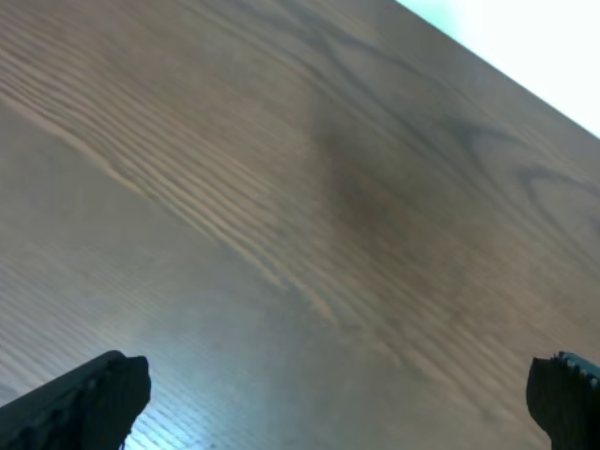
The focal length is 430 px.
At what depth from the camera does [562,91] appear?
1.500 feet

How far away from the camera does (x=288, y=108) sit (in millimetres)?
453

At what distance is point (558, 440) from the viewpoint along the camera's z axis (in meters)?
0.086

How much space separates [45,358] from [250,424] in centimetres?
18.3

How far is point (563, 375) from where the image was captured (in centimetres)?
8.4

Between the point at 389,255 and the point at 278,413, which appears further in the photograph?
the point at 389,255

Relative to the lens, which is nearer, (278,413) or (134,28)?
(278,413)

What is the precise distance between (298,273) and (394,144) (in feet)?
0.566

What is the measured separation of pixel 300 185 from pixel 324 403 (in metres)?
0.209

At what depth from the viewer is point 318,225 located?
1.395 feet

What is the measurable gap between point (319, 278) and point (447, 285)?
0.426 feet

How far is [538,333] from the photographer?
415 millimetres

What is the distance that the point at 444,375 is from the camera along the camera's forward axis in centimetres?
39.9

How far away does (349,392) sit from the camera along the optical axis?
1.280 feet

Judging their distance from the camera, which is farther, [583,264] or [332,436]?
[583,264]

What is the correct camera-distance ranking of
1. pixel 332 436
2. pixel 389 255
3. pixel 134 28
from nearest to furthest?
pixel 332 436
pixel 389 255
pixel 134 28

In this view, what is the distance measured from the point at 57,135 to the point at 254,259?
8.72 inches

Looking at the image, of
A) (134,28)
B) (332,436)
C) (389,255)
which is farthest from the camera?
(134,28)

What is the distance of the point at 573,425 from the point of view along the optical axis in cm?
8.0

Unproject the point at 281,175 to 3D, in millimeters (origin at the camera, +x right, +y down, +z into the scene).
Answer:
(-17, -50, 435)

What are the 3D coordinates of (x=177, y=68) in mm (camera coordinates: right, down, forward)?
(-125, -161, 454)

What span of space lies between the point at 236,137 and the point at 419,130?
0.195 m

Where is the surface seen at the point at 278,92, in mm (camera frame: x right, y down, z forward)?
(-21, -140, 456)
